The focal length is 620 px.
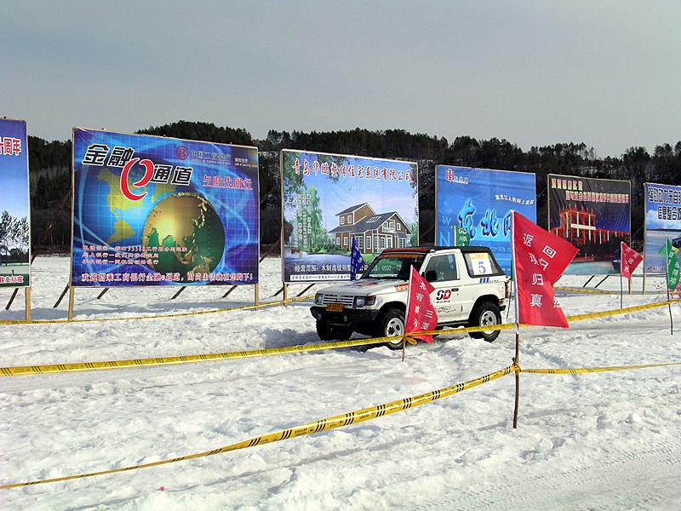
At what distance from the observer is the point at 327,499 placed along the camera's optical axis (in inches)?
184

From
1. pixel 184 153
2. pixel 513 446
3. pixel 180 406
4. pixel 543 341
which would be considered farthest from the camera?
pixel 184 153

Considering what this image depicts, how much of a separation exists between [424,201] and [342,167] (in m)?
24.2

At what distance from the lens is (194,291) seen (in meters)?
25.0

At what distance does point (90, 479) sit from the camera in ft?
16.5

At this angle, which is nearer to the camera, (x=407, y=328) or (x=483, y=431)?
(x=483, y=431)

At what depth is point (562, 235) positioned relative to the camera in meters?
26.9

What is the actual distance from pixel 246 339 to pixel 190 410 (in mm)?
5668

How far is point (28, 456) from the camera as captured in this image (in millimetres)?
5660

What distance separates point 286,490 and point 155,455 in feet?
5.23

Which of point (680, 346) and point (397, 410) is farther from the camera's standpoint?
point (680, 346)

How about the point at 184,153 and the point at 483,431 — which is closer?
the point at 483,431

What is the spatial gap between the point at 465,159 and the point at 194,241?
61.7 meters

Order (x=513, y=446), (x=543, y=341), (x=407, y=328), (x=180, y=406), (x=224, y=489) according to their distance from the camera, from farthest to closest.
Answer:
1. (x=543, y=341)
2. (x=407, y=328)
3. (x=180, y=406)
4. (x=513, y=446)
5. (x=224, y=489)

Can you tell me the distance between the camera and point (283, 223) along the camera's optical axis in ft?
64.0

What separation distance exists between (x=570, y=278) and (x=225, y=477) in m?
37.4

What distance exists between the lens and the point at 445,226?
77.3ft

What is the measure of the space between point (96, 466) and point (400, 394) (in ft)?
13.0

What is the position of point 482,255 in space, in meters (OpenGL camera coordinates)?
(3.18, 0.01, -13.84)

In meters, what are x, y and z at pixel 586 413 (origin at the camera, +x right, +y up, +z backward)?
(2.88, -1.85, -7.21)

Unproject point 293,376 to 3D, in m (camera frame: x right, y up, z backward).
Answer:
(-0.74, -1.88, -9.64)

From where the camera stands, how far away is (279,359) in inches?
418

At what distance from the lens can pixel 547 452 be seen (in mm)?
5895
